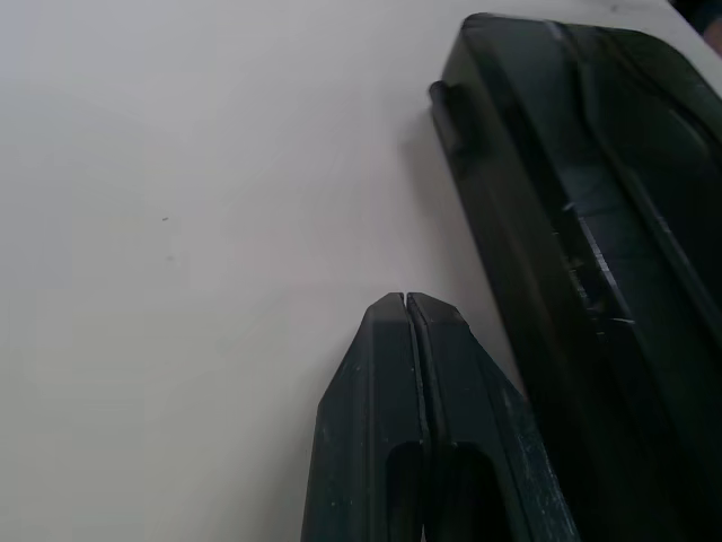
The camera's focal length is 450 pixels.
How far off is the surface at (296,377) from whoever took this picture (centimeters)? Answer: 9.0 centimeters
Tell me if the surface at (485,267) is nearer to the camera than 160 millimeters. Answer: Yep
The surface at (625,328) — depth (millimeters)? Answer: 74 millimeters
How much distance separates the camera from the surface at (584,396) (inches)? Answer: 3.1 inches
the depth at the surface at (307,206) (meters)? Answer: 0.114 meters
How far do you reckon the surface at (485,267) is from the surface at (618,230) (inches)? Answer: 1.4 inches
